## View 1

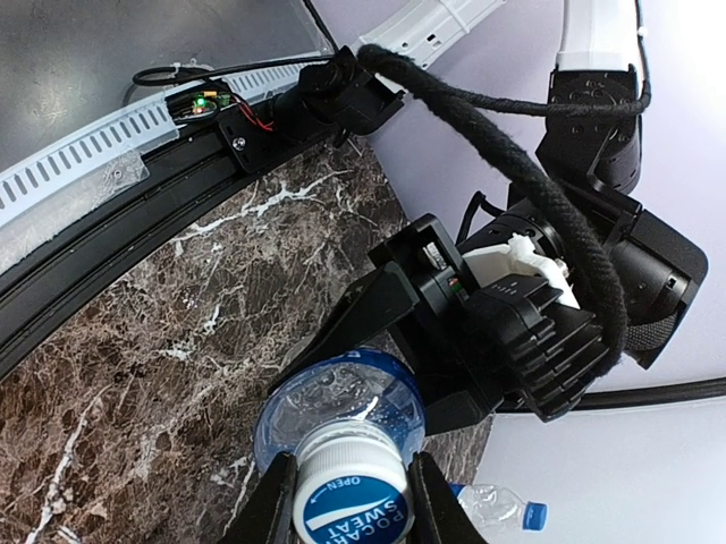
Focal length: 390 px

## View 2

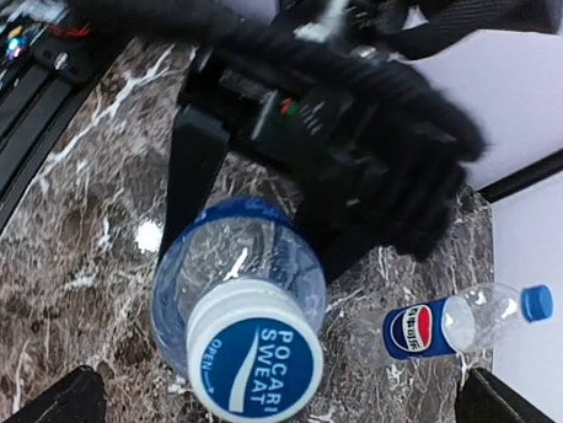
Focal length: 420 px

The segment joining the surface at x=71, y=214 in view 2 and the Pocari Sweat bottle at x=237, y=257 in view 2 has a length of 28 cm.
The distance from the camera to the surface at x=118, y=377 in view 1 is 26 cm.
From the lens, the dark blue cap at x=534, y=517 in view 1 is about 31 cm away.
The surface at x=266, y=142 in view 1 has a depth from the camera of 41 cm.
